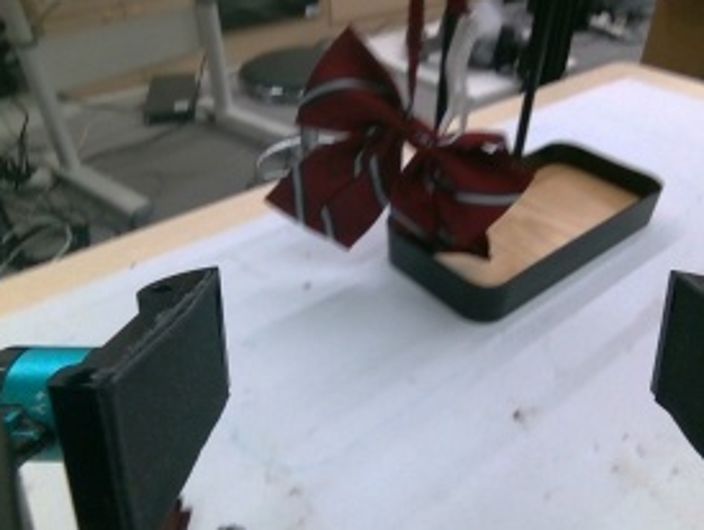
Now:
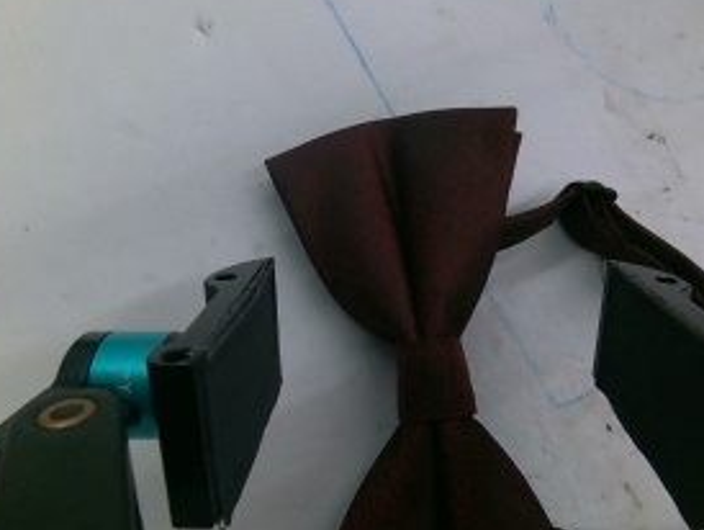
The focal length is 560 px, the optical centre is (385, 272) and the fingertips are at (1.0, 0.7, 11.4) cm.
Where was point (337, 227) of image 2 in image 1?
out of view
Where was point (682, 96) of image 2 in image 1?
[312, 464]
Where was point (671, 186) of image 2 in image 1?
[305, 520]
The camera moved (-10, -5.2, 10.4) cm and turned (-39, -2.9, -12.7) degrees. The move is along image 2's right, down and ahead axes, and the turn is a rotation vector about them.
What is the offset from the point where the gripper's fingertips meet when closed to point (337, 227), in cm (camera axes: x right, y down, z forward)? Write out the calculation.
Match in image 1: out of view, so can't triangulate
Depth ≈ 10.4 cm
Right of the camera = (x - centre x) * depth / focal length = (337 - 385) * 10.4 / 560 = -0.9 cm
Down from the camera = (y - centre y) * depth / focal length = (227 - 272) * 10.4 / 560 = -0.8 cm
Offset = (right, down, depth) - fingertips = (-0.9, -0.8, 10.4) - (1.0, 0.7, 11.4) = (-1.9, -1.5, -1.0) cm
Would closing now pinch that exact spot? maybe
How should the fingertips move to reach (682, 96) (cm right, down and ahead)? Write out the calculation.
Match in image 1: (312, 464)
Lens distortion: small
With the camera's turn undone = (312, 464) rotated by (39, 2.9, 12.7) degrees = (344, 52)
Disparity in x = 344 - 682 = -338 px
Pixels from centre = 344 - 385 = -41 px
Depth = (focal length * move right - pixels from centre * move ahead) / disparity = (560 * (-10) - (-41) * 10.4) / (-338) = (-5600 - (-426.4)) / (-338) = -5173.6 / (-338) = 15.3 cm
Right of the camera = (x - centre x) * depth / focal length = (682 - 385) * 15.3 / 560 = 8.1 cm
Down from the camera = (y - centre y) * depth / focal length = (96 - 272) * 15.3 / 560 = -4.8 cm
Offset = (right, down, depth) - fingertips = (8.1, -4.8, 15.3) - (1.0, 0.7, 11.4) = (7.1, -5.5, 3.9) cm
Would closing now pinch that exact spot? no
